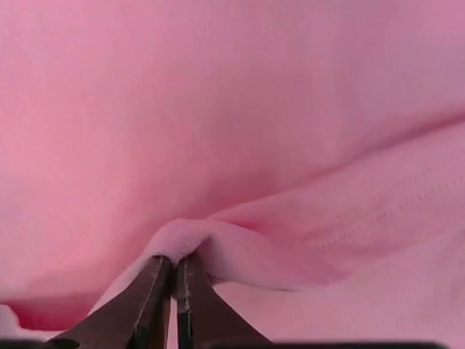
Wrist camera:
Q1. How much reach is still needed along the approach axis to get level with the pink cloth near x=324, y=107? Reply in plain English.
A1. Counting only the direction the gripper points, the pink cloth is ahead of the jaw tips by 59 millimetres.

